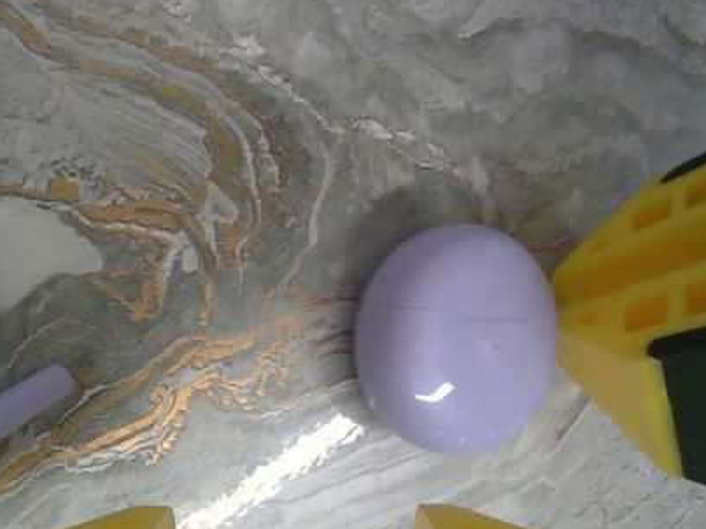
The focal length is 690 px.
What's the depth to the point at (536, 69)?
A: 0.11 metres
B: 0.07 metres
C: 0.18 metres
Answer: C
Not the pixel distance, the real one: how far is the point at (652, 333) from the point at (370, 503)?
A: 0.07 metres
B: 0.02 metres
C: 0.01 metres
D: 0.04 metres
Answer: A
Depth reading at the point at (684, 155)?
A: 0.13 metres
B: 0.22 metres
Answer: B
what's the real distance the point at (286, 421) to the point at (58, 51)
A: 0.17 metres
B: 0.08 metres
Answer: B
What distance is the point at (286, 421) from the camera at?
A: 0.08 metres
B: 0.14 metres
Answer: B
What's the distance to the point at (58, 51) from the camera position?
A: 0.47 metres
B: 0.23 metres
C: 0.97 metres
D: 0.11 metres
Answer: D
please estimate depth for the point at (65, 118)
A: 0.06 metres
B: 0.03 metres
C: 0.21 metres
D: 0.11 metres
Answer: D
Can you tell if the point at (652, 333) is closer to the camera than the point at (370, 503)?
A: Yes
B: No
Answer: A
